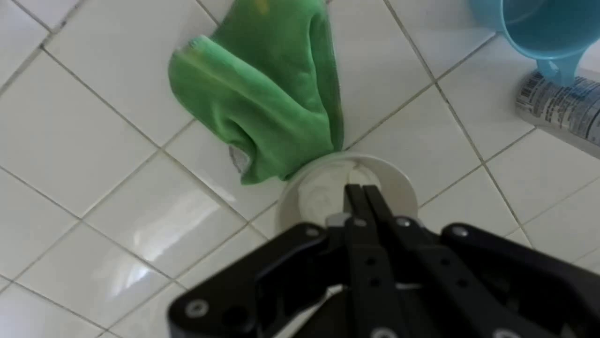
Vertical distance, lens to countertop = 29 centimeters
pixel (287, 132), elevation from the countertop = 3 centimeters
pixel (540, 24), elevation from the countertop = 2 centimeters
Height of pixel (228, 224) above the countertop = 0 centimeters
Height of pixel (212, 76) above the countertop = 3 centimeters
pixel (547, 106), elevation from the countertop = 4 centimeters
